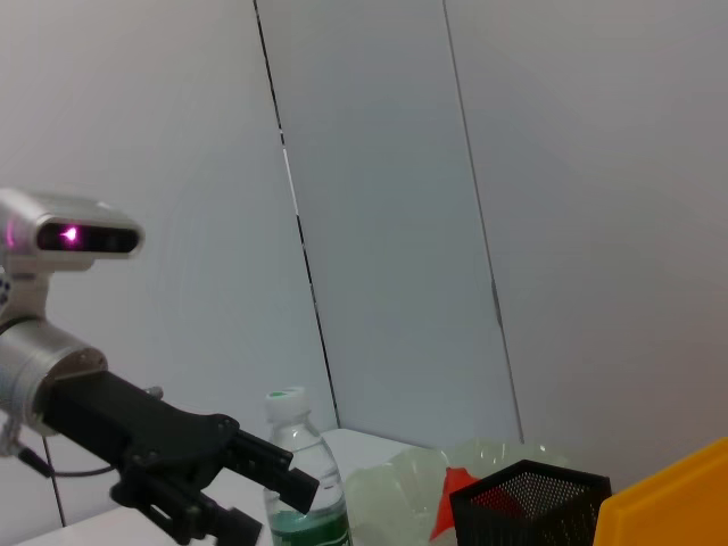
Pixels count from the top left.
the spot at column 504, row 341 camera distance (cm): 73.7
viewer distance to the spot at column 440, row 379 (cm): 84.3
distant one of the spot at column 495, row 184, the spot at column 226, row 60: spot at column 226, row 60
which nearer the spot at column 325, row 354 or the spot at column 3, row 519: spot at column 3, row 519
the spot at column 381, row 322 camera distance (cm): 92.8
